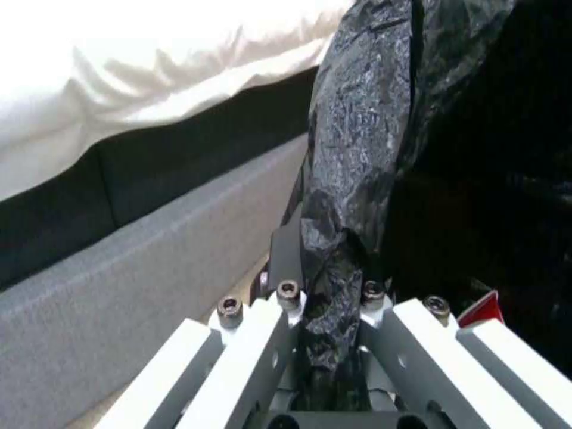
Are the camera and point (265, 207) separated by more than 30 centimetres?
yes
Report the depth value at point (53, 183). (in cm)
33.5 centimetres
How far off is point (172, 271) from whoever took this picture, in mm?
457 millimetres
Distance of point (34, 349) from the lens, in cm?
34.6 centimetres
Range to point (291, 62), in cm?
49.3 centimetres
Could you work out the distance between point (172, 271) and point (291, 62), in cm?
32.2 centimetres
